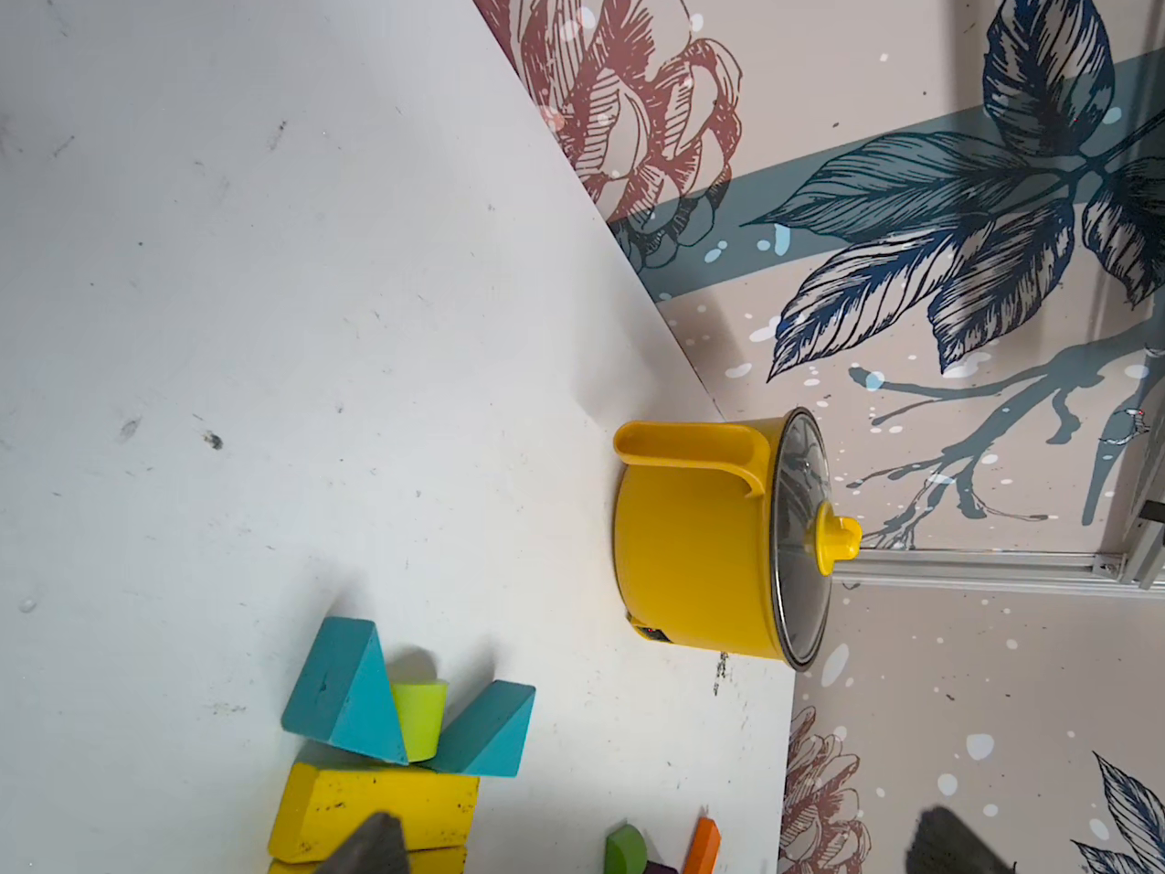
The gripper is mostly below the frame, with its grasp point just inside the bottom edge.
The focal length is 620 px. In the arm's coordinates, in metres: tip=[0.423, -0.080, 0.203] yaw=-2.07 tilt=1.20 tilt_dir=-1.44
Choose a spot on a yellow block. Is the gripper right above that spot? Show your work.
Yellow block: at (333, 797)
Going straight down, the gripper lands at: (65, 710)
Gap right in the picture ~ 0.075 m
Gap up in the picture ~ -0.043 m
Picture right, in the arm's axes = (cos(yaw), sin(yaw)) = (cos(-2.07), sin(-2.07)) = (-0.479, -0.878)
Picture up, in the arm's axes = (-sin(yaw), cos(yaw)) = (0.878, -0.479)
Move = gap right * picture right + gap up * picture up = 0.075 * (-0.479, -0.878) + (-0.043) * (0.878, -0.479) = (-0.074, -0.045) m
Target = tip + move = (0.423, -0.080) + (-0.074, -0.045) = (0.349, -0.125) m
Length of the move = sqrt((-0.074)**2 + (-0.045)**2) = 0.087 m
Lined up (within 0.02 m)? 0.087 >= 0.02, so no
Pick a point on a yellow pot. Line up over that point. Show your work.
Yellow pot: at (729, 538)
Going straight down, the gripper lands at: (65, 710)
Gap right in the picture ~ 0.277 m
Gap up in the picture ~ 0.052 m
Picture right, in the arm's axes = (cos(yaw), sin(yaw)) = (cos(-2.07), sin(-2.07)) = (-0.479, -0.878)
Picture up, in the arm's axes = (-sin(yaw), cos(yaw)) = (0.878, -0.479)
Move = gap right * picture right + gap up * picture up = 0.277 * (-0.479, -0.878) + 0.052 * (0.878, -0.479) = (-0.087, -0.268) m
Target = tip + move = (0.423, -0.080) + (-0.087, -0.268) = (0.336, -0.348) m
Length of the move = sqrt((-0.087)**2 + (-0.268)**2) = 0.282 m
Already lined up (within 0.02 m)? 0.282 >= 0.02, so no
